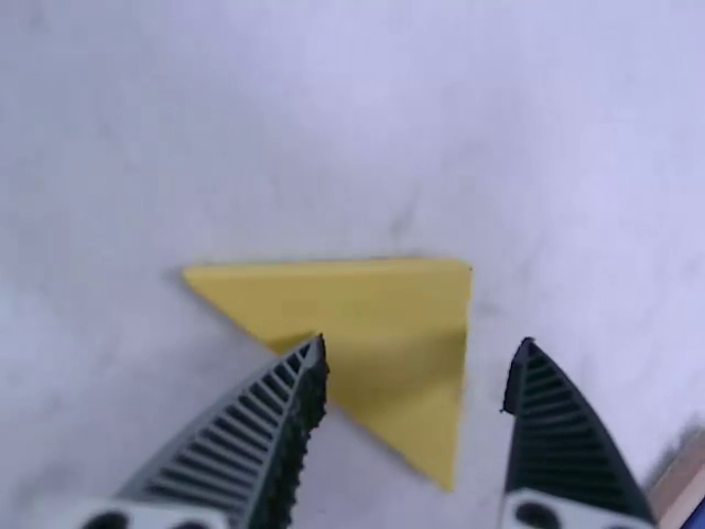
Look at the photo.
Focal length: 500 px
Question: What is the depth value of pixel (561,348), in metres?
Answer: The depth is 0.16m.

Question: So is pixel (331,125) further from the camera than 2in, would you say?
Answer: yes

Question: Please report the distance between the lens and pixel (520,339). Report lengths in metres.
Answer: Looks like 0.15m.

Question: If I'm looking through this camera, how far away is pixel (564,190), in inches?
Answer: I'd estimate 6in.

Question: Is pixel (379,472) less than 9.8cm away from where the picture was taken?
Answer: no

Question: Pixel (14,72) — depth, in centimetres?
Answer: Its depth is about 11cm.

